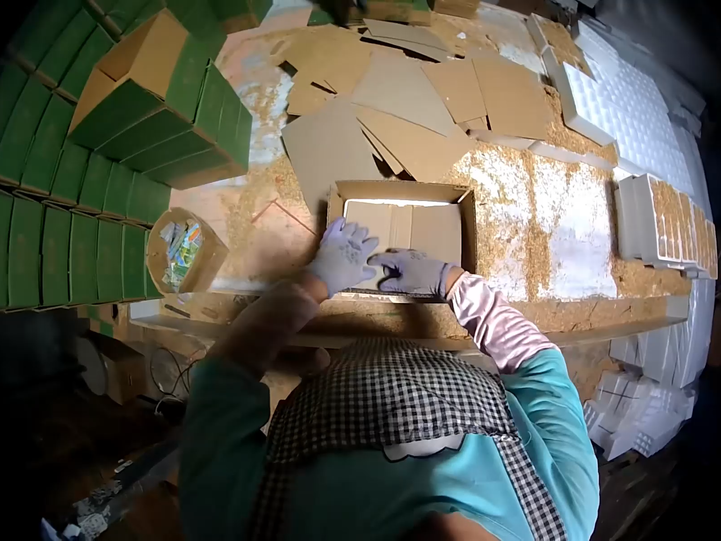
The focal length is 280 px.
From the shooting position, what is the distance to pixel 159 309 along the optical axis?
82.7cm

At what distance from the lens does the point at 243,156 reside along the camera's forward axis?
63.5 centimetres

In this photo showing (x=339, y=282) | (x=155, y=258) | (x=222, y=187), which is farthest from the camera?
(x=222, y=187)

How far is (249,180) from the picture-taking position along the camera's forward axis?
664 mm

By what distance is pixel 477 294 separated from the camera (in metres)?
0.37

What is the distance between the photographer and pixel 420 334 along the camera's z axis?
0.75m

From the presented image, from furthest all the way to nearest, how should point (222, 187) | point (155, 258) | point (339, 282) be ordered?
point (222, 187)
point (155, 258)
point (339, 282)

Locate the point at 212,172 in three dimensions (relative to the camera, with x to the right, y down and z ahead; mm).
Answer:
(-387, -254, 615)

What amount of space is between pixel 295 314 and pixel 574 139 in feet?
2.76

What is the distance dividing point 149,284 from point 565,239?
3.801 ft

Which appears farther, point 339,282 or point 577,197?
point 577,197

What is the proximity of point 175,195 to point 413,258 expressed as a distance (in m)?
0.72

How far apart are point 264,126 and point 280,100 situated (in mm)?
92

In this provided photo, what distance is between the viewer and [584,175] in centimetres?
61.2

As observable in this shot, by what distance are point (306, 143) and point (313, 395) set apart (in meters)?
0.55

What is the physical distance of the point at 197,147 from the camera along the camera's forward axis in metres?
0.47

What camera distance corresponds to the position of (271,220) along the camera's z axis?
65.6 centimetres

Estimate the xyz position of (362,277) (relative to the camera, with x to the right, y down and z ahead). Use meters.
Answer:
(0.003, 0.011, 0.453)

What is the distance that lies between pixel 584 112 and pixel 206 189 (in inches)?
42.93

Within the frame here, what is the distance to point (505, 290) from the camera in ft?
2.02

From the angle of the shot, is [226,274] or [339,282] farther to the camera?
[226,274]

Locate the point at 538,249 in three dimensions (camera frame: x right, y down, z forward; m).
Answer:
(0.461, -0.055, 0.610)
